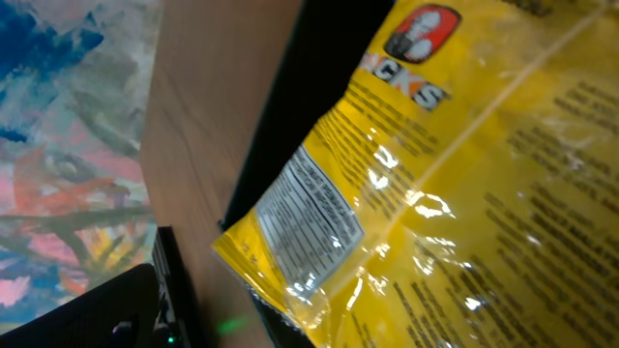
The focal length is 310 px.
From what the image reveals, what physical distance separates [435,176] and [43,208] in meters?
1.30

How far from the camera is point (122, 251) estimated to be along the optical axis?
1.28m

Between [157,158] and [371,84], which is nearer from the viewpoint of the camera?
[371,84]

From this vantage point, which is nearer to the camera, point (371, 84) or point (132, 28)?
point (371, 84)

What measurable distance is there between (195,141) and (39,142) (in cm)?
76.5

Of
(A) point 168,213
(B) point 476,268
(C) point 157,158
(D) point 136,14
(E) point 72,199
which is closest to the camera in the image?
(B) point 476,268

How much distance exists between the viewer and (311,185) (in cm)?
10.0

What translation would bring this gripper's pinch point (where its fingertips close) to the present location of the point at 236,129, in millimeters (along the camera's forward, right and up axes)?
(249, -77, 83)

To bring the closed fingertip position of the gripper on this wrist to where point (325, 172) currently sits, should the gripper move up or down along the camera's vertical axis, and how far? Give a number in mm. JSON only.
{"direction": "up", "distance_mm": 35}

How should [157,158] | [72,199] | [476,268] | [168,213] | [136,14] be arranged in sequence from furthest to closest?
1. [72,199]
2. [136,14]
3. [157,158]
4. [168,213]
5. [476,268]

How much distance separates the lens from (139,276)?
0.287 feet

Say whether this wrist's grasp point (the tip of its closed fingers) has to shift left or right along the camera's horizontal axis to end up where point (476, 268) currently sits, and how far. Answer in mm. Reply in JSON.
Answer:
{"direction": "right", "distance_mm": 34}

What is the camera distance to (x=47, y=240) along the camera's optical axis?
1076 millimetres

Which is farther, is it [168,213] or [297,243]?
[168,213]

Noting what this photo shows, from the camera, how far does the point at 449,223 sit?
6.7 cm

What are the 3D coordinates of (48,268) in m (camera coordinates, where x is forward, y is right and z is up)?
(1.130, -0.938, -0.348)

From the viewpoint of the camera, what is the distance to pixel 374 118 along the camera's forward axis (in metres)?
0.09

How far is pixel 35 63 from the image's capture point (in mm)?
801

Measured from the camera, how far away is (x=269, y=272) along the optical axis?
0.369 feet

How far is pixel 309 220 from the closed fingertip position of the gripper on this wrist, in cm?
2.0

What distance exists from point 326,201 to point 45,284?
1.50 m

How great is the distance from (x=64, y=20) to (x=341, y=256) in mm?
1020

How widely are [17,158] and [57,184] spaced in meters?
0.13

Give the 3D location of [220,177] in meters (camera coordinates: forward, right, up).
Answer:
(0.374, -0.103, -0.006)

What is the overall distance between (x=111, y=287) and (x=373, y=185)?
0.239ft

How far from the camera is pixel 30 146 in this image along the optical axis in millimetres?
895

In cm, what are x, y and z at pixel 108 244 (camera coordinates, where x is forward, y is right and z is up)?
(122.3, -77.7, -28.1)
